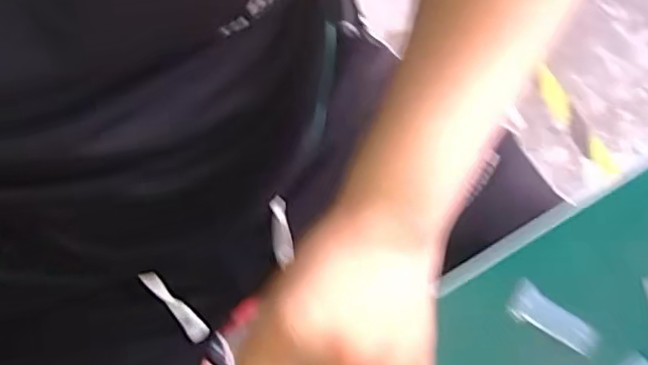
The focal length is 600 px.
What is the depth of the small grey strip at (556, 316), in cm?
35.0
